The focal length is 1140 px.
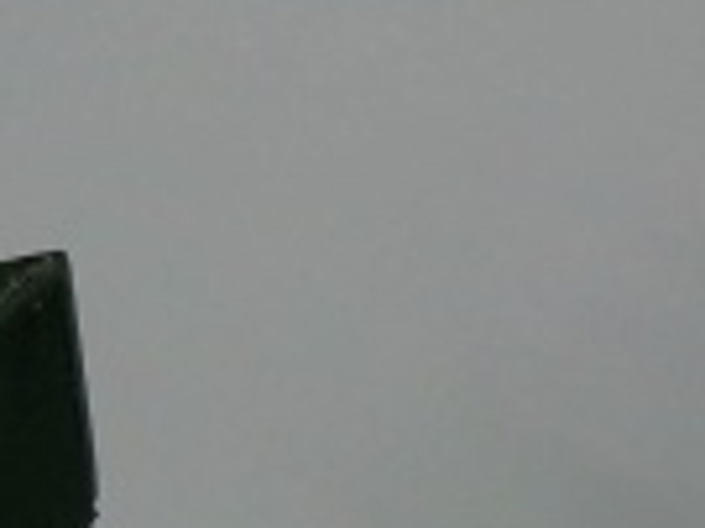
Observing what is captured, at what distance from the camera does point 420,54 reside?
336 millimetres

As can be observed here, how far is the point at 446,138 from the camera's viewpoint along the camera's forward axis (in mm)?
309

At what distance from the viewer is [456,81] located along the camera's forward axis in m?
0.32

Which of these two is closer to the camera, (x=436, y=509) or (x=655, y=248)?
(x=436, y=509)

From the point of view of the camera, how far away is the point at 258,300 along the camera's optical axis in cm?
28.2

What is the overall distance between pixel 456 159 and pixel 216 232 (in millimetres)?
65

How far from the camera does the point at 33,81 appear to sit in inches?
14.18

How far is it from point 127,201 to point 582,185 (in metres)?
0.12

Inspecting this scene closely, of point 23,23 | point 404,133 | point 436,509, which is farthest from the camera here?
point 23,23

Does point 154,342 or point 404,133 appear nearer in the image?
point 154,342

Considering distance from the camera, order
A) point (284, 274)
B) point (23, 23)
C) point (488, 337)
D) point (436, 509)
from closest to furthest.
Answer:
point (436, 509) < point (488, 337) < point (284, 274) < point (23, 23)

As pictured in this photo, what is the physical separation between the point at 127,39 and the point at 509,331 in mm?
174

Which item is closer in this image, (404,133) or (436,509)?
(436,509)

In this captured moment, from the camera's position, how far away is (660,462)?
0.23 m

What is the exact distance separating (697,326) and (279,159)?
4.90 inches

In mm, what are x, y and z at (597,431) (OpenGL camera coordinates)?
(53, -35, -237)

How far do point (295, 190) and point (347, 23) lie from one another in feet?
0.24

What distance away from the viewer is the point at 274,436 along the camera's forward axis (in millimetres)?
254

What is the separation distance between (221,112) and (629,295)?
0.444 feet

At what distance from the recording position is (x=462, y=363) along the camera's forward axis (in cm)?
25.7

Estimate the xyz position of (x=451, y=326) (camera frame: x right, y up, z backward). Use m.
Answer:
(0.024, -0.014, -0.265)

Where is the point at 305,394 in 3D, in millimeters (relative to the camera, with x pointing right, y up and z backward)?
(-9, -29, -260)

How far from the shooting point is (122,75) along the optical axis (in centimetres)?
35.4
